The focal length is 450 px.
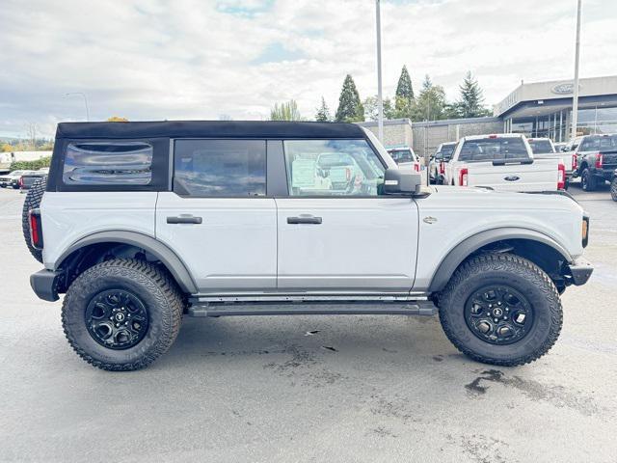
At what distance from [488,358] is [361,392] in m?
1.10

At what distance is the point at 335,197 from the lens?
11.8 ft

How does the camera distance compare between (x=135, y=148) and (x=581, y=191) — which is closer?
(x=135, y=148)

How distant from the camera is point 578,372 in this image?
3473 millimetres

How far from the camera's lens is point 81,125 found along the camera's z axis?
366 centimetres

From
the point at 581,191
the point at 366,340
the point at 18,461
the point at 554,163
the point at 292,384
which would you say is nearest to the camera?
the point at 18,461

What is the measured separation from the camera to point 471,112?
68.9m

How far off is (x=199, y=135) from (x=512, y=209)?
8.41 feet

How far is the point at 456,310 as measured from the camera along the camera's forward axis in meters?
3.59

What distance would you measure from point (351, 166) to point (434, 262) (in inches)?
40.1

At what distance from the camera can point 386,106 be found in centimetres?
7819

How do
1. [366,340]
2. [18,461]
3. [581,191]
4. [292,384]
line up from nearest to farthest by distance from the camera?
1. [18,461]
2. [292,384]
3. [366,340]
4. [581,191]

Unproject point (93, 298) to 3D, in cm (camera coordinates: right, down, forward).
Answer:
(-171, 53, 361)

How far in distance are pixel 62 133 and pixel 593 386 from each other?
4.49m

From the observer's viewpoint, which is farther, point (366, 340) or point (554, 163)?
point (554, 163)

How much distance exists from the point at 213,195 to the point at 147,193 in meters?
0.53

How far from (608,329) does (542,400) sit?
1.70 metres

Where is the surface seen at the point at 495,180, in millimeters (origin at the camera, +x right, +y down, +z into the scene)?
(3772, -1023, 9141)

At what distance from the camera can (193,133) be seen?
3.68 meters

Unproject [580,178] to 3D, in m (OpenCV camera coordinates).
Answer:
(10.22, -1.97, 16.97)

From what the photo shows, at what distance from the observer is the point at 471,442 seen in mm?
2684

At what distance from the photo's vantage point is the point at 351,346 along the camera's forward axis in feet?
13.5

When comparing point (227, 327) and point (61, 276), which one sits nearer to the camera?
point (61, 276)
